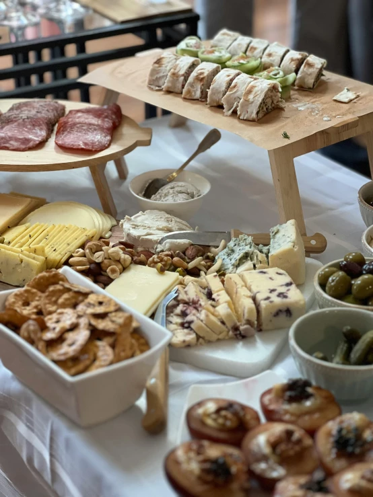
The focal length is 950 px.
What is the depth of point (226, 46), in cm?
156.6
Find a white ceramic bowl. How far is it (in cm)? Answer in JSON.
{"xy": [171, 206], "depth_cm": 134.5}
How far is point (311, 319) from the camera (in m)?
1.041
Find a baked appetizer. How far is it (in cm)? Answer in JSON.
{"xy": [299, 405], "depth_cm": 93.9}
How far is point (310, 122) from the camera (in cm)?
133.4
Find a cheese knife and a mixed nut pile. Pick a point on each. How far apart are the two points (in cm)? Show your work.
Cheese knife: pixel (258, 239), depth ≈ 126.2 cm
Mixed nut pile: pixel (125, 254), depth ≈ 119.2 cm
Difference in the image plane ≈ 17.3 cm
Depth difference = 126.2 - 119.2 = 7.0 cm
Straight-line distance = √(difference in the image plane² + depth difference²) = √(17.3² + 7.0²) = 18.7 cm
